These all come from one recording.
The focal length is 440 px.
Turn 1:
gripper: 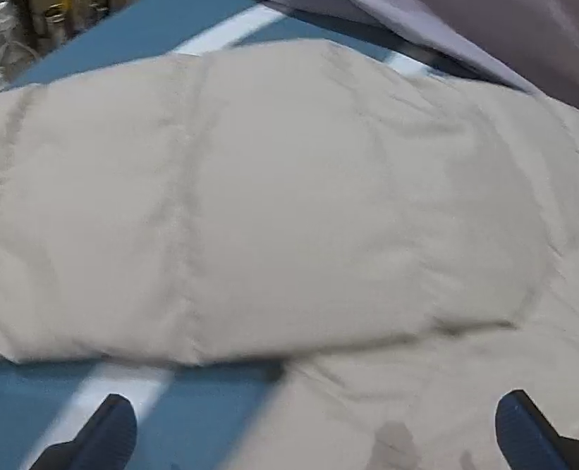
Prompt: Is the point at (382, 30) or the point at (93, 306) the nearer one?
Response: The point at (93, 306)

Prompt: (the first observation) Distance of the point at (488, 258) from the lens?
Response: 17.3 cm

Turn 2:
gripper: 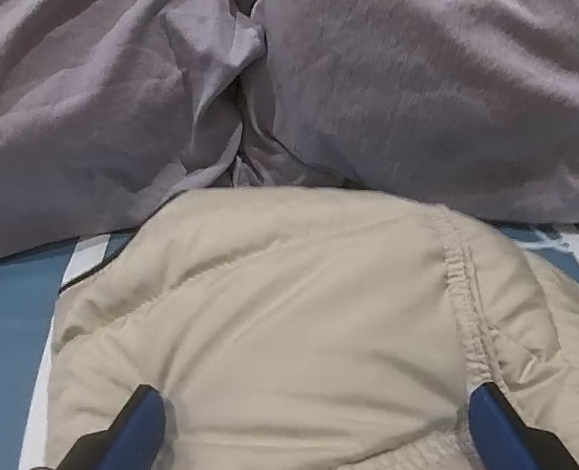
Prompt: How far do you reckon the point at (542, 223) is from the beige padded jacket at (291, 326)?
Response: 28.6 cm

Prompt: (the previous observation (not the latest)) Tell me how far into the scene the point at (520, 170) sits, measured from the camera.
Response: 22.4 cm

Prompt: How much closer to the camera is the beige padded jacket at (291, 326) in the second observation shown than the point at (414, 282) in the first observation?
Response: 4.0 cm

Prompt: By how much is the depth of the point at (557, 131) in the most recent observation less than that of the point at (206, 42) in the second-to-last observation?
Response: 4.5 cm

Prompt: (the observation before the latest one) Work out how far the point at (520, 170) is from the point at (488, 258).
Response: 8.5 cm

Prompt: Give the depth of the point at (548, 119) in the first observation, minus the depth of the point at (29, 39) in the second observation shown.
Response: 4.5 cm

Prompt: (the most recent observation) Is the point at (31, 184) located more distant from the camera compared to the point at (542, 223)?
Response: No

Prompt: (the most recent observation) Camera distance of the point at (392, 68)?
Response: 24.8 cm

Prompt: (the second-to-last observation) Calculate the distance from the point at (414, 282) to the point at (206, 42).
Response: 24.8 cm

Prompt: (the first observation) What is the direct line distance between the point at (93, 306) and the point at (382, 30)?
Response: 32.1 cm

